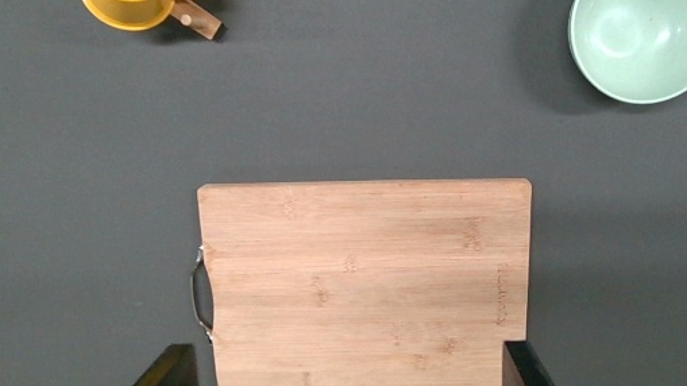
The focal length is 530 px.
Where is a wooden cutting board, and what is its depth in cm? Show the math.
Position in the image: (361, 290)
Edge pixels: (212, 292), (526, 288)
Apparent size = sqrt((526 - 212)^2 + (292 - 288)^2) = 314 px
Actual size: about 32.5 cm
Distance = focal length * actual size / apparent size = 530 * 32.5 / 314 = 54.9 cm
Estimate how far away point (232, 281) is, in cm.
53.9
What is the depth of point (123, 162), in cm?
52.5
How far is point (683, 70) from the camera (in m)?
0.467
